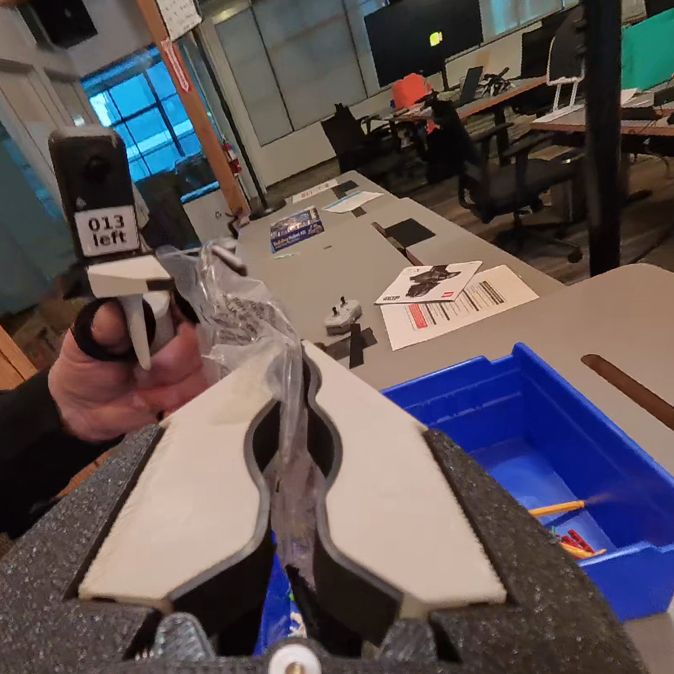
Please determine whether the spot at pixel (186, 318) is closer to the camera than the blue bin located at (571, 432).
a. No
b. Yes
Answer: b.
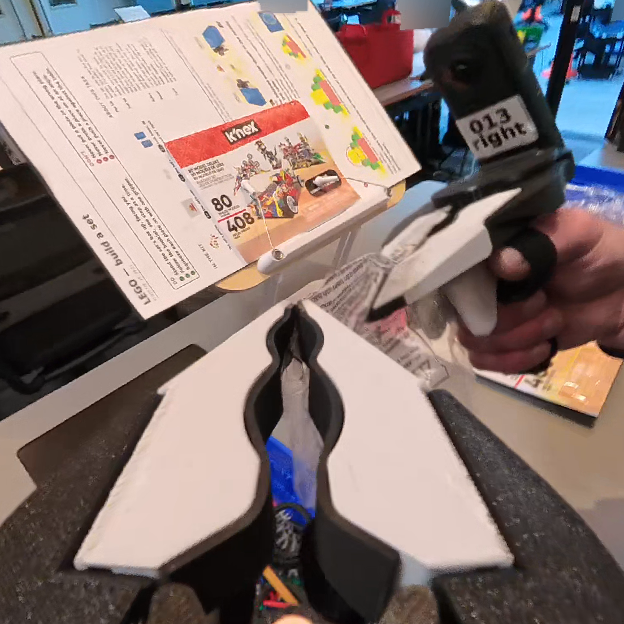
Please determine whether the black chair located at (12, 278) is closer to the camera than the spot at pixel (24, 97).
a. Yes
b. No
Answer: b.
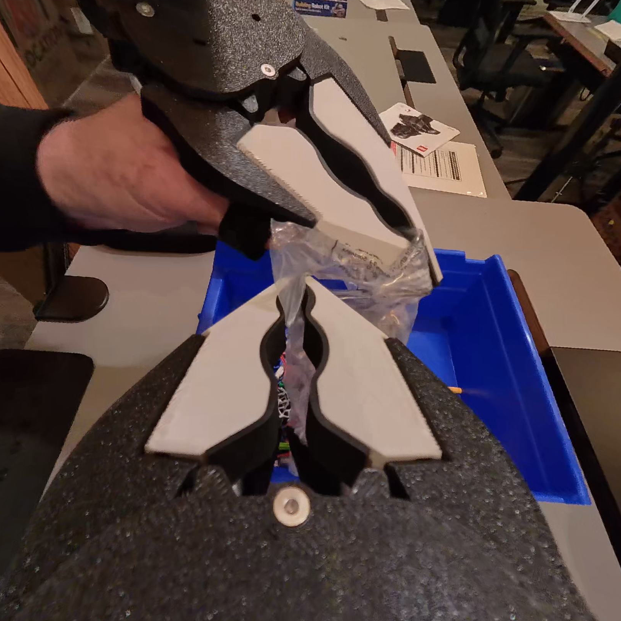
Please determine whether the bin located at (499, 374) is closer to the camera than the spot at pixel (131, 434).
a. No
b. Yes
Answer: a.
